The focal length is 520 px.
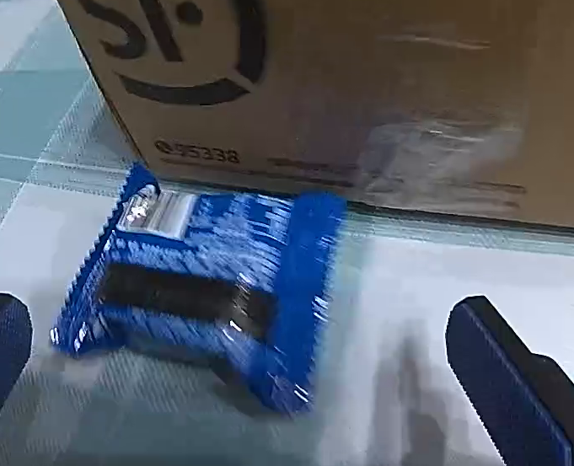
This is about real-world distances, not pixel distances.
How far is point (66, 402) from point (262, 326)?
83mm

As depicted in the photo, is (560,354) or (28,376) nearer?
(560,354)

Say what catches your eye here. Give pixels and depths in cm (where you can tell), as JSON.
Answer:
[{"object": "blue snack packet", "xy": [206, 293], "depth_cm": 15.1}, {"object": "cardboard box", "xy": [450, 49]}]

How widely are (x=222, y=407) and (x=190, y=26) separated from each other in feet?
0.387

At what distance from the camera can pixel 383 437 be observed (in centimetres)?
15.0

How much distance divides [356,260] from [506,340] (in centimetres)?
8.8

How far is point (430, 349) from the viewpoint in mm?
160

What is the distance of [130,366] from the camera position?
17.4 centimetres

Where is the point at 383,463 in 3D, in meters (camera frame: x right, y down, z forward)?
(0.030, 0.071, 0.146)

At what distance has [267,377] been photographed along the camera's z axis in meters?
0.144

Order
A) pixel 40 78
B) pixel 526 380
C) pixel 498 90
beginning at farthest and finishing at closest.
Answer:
pixel 40 78
pixel 498 90
pixel 526 380

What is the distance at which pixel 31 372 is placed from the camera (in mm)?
177

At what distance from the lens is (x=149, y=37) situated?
13.2cm

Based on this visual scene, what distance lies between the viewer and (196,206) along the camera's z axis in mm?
171

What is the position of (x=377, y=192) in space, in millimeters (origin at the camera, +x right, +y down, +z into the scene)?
(30, -13, 170)

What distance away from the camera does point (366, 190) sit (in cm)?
17.0

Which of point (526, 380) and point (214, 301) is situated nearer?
point (526, 380)

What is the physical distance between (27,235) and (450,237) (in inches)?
6.91
